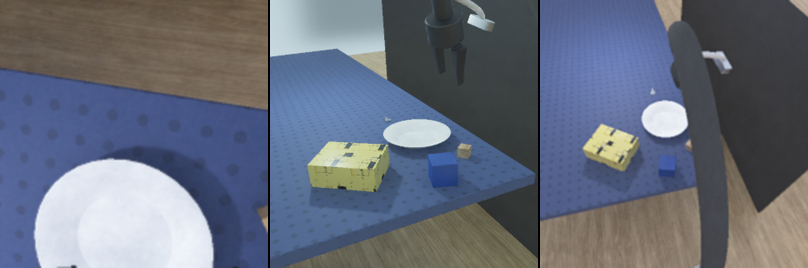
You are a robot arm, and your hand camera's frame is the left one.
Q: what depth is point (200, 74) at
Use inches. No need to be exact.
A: 36 inches
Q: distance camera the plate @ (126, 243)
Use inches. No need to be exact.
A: 12 inches
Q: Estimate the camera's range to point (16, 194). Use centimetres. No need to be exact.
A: 34 centimetres
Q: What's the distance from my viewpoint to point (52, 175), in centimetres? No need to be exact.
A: 33 centimetres
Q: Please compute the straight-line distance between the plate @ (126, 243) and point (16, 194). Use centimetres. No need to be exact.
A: 14 centimetres
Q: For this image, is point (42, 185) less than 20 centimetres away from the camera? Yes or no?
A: no
